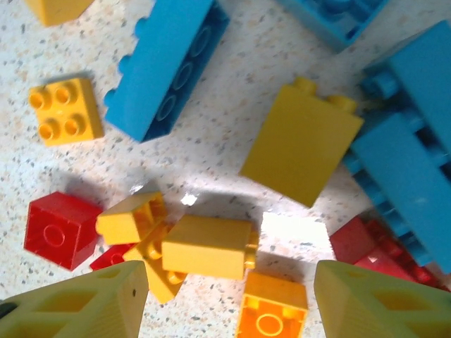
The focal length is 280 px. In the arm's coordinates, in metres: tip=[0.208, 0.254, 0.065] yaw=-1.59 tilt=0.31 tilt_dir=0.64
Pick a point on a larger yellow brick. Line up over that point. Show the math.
Larger yellow brick: at (303, 144)
Spot straight below the gripper: (250, 213)
Offset right in the picture ≈ 0.023 m
Offset up in the picture ≈ 0.041 m
Picture right, in the arm's axes = (cos(yaw), sin(yaw)) = (cos(-1.59), sin(-1.59)) = (-0.019, -1.000)
Picture up, in the arm's axes = (-sin(yaw), cos(yaw)) = (1.000, -0.019)
Move = offset right × picture right + offset up × picture up = 0.023 × (-0.019, -1.000) + 0.041 × (1.000, -0.019) = (0.041, -0.024) m
Target = tip + move = (0.208, 0.254) + (0.041, -0.024) = (0.249, 0.230) m
Distance to move = √(0.041² + (-0.024)²) = 0.048 m
Lined up before the move (within 0.02 m)? 0.048 ≥ 0.02, so no
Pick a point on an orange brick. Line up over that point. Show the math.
Orange brick: at (270, 313)
Spot straight below the gripper: (250, 213)
Offset right in the picture ≈ 0.013 m
Offset up in the picture ≈ -0.045 m
Picture right, in the arm's axes = (cos(yaw), sin(yaw)) = (cos(-1.59), sin(-1.59)) = (-0.019, -1.000)
Picture up, in the arm's axes = (-sin(yaw), cos(yaw)) = (1.000, -0.019)
Move = offset right × picture right + offset up × picture up = 0.013 × (-0.019, -1.000) + (-0.045) × (1.000, -0.019) = (-0.045, -0.012) m
Target = tip + move = (0.208, 0.254) + (-0.045, -0.012) = (0.163, 0.242) m
Distance to move = √((-0.045)² + (-0.012)²) = 0.047 m
Lined up before the move (within 0.02 m)? 0.047 ≥ 0.02, so no
